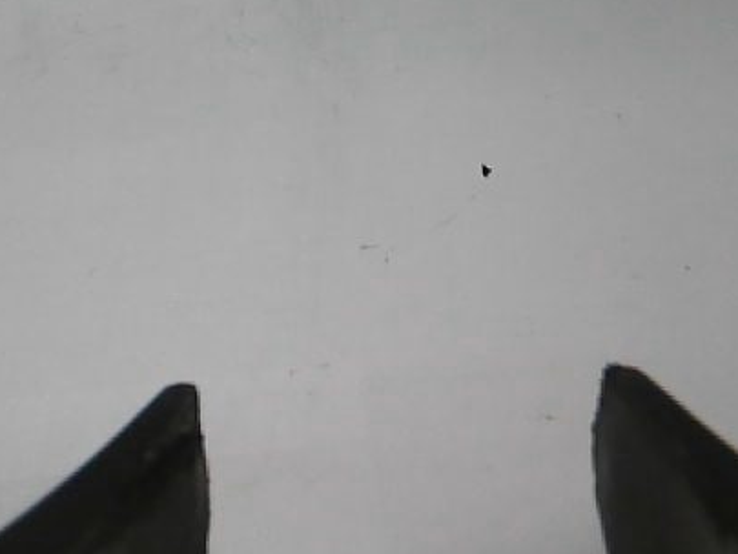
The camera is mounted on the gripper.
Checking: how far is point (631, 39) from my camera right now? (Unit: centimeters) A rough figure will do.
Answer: 38 centimeters.
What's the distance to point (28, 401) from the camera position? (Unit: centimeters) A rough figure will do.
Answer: 35 centimeters.
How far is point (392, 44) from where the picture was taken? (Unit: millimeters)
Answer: 383 millimeters.
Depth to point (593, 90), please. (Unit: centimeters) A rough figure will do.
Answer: 37 centimeters.
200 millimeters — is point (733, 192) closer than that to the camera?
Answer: Nope.
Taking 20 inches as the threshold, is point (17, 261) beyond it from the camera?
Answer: Nope.
